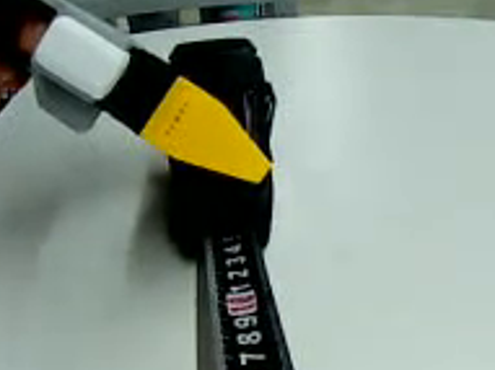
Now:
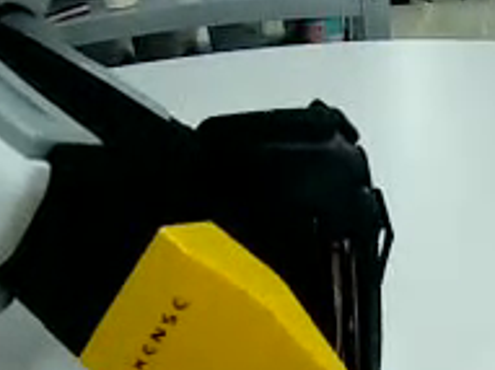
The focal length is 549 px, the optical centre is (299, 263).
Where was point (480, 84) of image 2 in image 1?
[358, 46]
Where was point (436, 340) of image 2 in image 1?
[309, 183]
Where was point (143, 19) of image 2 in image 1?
hidden
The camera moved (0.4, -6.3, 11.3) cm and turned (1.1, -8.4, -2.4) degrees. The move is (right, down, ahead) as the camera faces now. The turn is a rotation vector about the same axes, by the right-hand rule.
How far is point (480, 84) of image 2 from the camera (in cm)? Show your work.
Match in image 1: (358, 46)
Lens distortion: too large to triangulate
Depth ≈ 37.0 cm
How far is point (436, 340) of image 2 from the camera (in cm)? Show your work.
Match in image 1: (309, 183)
Lens distortion: small
Corrected for the turn = (309, 183) rotated by (-1.1, 8.4, 2.4) degrees = (393, 195)
Parallax in y = 195 - 340 = -145 px
Pixels from centre = 195 - 263 = -68 px
Depth = (focal length * move down - pixels from centre * move ahead) / parallax = (549 * (-6.3) - (-68) * 11.3) / (-145) = (-3458.7 - (-768.4)) / (-145) = -2690.3 / (-145) = 18.6 cm
